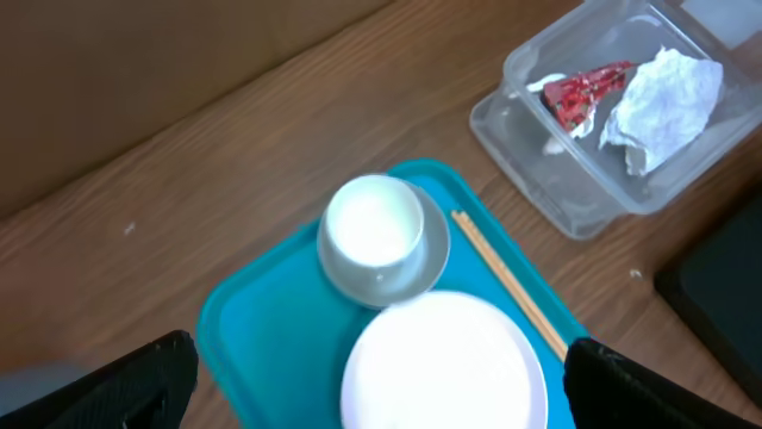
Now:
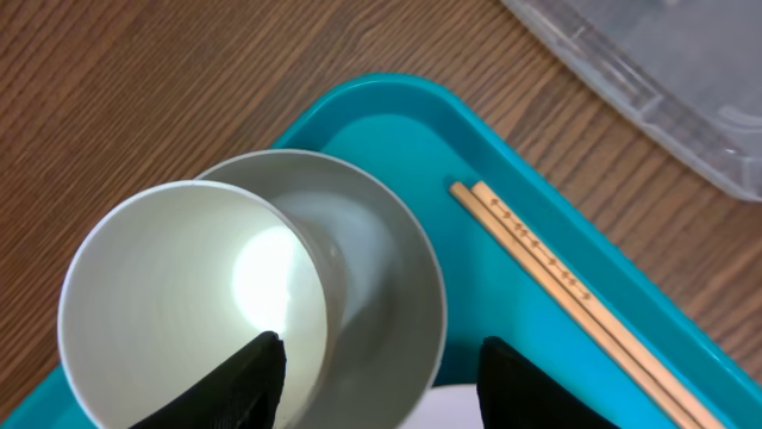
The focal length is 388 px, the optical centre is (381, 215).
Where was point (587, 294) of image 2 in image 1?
[504, 267]
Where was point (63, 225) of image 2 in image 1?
[254, 198]
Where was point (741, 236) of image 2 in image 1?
[569, 255]
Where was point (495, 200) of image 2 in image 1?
[469, 220]
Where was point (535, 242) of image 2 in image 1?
[483, 240]
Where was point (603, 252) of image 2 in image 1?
[511, 247]
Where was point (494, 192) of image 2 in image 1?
[469, 217]
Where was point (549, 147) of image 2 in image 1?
[494, 204]
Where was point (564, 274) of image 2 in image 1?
[494, 256]
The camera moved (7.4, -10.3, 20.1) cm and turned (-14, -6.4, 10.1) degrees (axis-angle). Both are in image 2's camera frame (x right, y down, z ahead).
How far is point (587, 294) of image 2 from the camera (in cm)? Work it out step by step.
In image 1: (504, 267)
Lens distortion: small
Corrected for the turn = (504, 267) rotated by (14, 6.4, -10.1) degrees = (553, 145)
Disparity in y = 145 - 294 = -149 px
Pixels from centre = 145 - 215 = -70 px
Depth = (focal length · move down - pixels from centre · move ahead) / disparity = (388 · (-10.3) - (-70) · 20.1) / (-149) = (-3996.4 - (-1407)) / (-149) = -2589.4 / (-149) = 17.4 cm
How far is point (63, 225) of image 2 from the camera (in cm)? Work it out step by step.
In image 1: (254, 198)
Lens distortion: small
Corrected for the turn = (254, 198) rotated by (14, 6.4, -10.1) degrees = (288, 122)
Disparity in x = 288 - 63 = 225 px
Pixels from centre = 288 - 381 = -93 px
Depth = (focal length · move right - pixels from centre · move ahead) / disparity = (388 · 7.4 - (-93) · 20.1) / 225 = (2871.2 - (-1869.3)) / 225 = 4740.5 / 225 = 21.1 cm
